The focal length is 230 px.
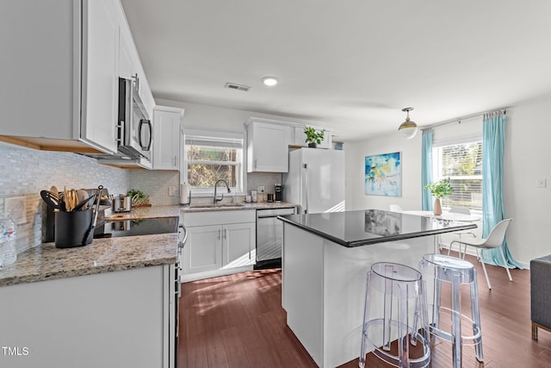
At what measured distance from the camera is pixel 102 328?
0.94 metres

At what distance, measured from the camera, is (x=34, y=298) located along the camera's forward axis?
33.4 inches

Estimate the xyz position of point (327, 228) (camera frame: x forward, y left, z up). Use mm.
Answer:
(1514, -342, -294)

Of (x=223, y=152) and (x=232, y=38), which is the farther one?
(x=223, y=152)

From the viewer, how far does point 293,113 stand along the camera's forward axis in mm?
3910

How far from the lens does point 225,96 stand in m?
3.14

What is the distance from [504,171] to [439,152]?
1.08 meters

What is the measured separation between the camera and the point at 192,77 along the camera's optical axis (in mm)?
2631

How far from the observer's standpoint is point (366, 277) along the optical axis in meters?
1.58

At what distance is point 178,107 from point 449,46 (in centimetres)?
323

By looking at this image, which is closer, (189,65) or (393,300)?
(393,300)

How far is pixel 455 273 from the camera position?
4.98 ft

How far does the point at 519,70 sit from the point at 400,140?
2.78 meters

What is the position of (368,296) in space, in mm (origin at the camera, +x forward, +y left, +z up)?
(1492, -604, -724)

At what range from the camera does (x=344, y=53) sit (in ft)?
6.97

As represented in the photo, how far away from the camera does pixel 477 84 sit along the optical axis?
2.72 metres

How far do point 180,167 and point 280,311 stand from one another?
2.30 m

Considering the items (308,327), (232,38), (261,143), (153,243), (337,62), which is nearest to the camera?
(153,243)

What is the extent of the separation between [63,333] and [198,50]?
2167mm

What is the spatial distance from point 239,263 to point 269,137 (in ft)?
6.25

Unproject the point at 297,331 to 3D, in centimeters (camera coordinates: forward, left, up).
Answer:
(177, -17, -113)

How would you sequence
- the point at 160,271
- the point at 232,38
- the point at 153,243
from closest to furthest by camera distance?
the point at 160,271
the point at 153,243
the point at 232,38
